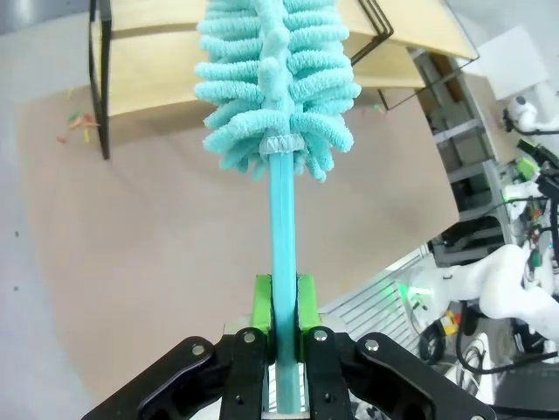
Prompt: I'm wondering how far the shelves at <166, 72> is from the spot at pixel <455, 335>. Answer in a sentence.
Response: The distance is about 1.219 meters.

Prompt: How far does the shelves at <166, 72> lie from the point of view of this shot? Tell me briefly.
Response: Looks like 0.445 meters.

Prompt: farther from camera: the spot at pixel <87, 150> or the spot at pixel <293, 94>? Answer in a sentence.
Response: The spot at pixel <87, 150> is farther.

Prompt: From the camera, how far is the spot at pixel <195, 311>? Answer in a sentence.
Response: Its depth is about 0.561 meters.

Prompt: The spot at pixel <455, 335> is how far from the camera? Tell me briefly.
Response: Looks like 1.019 meters.

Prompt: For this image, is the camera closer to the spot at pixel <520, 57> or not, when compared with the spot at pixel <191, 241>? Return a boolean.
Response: False

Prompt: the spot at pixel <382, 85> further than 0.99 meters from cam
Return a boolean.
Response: False

